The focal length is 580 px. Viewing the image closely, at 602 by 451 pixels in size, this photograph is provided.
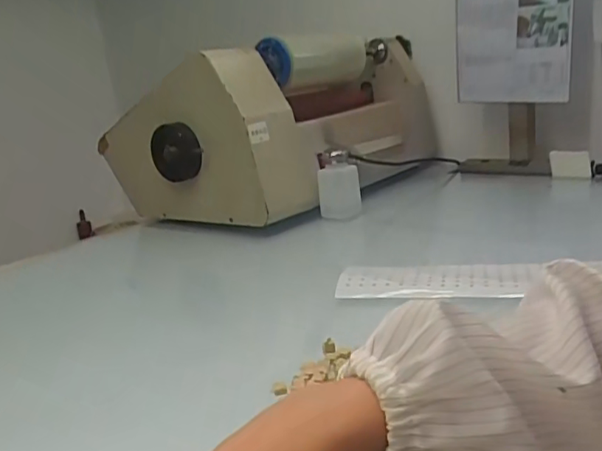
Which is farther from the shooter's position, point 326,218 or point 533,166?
point 533,166

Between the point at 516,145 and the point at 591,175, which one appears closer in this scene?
the point at 591,175

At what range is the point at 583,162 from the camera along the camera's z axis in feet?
3.33

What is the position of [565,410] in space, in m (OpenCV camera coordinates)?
(0.116, 0.082, 0.253)

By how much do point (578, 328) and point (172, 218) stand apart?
0.81 metres

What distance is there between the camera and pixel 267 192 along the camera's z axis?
0.88 m

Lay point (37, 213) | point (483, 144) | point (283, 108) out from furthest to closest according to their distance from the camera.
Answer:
point (37, 213), point (483, 144), point (283, 108)

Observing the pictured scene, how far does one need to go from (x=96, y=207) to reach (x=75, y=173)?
0.14 metres

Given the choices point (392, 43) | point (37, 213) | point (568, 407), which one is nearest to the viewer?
point (568, 407)

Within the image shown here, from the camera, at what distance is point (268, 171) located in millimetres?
858

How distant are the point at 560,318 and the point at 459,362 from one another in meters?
0.08

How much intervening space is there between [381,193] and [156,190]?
1.316ft

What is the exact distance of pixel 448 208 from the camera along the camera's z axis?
1.10 metres

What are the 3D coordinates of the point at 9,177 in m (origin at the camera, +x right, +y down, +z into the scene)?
(-0.956, -0.156, 1.886)

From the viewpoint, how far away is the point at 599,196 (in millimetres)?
1015

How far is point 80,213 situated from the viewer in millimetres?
1938

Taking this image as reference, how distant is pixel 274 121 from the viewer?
0.83 meters

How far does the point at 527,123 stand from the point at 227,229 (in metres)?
0.66

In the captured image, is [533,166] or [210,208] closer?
[210,208]

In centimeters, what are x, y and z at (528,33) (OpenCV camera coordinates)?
(39.3, -33.2, 99.4)

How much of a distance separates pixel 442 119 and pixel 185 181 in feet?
1.57

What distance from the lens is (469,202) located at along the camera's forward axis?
1.10 metres

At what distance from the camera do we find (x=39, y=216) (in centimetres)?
198.4
